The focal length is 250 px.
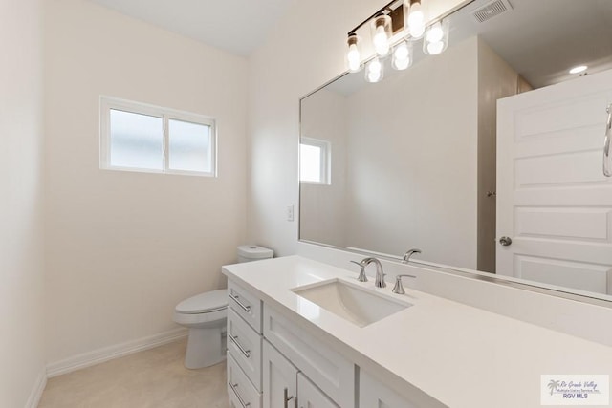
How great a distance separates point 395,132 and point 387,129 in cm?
5

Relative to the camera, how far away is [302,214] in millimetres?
1795

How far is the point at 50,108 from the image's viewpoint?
1693 millimetres

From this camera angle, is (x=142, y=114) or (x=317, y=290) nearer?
(x=317, y=290)

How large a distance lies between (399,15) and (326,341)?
1.37m

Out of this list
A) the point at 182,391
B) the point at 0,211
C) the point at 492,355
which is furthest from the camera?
the point at 182,391

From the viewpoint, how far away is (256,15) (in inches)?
78.0

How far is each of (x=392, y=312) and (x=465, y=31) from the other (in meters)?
1.13

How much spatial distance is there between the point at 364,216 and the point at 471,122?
636mm

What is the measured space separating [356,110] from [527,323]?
1167 millimetres

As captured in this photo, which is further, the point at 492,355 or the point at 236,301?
the point at 236,301

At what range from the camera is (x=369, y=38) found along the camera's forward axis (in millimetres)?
1314

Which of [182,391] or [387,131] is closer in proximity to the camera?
[387,131]

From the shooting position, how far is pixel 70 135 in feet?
5.77

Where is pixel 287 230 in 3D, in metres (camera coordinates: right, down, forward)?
(-0.15, 0.21, 1.96)

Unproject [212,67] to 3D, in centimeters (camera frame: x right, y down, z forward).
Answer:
(-87, -128, 235)

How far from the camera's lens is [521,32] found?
855mm

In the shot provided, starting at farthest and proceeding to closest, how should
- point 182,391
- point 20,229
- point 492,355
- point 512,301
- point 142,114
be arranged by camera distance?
point 142,114 > point 182,391 > point 20,229 > point 512,301 > point 492,355

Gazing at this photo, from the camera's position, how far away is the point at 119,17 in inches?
75.9

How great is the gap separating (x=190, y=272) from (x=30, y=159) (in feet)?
4.29

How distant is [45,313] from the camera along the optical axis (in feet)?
5.61

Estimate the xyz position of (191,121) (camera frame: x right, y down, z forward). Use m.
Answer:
(-1.07, -0.77, 2.34)

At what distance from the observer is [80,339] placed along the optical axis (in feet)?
5.97
